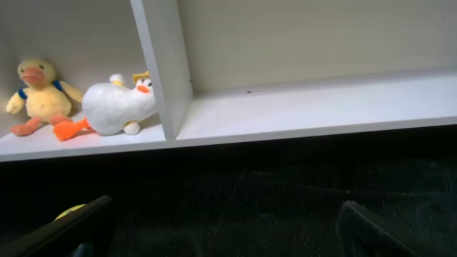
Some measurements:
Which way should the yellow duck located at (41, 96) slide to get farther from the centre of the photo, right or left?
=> left
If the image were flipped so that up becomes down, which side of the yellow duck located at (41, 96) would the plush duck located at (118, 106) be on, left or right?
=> right
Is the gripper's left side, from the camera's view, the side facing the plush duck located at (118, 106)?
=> yes
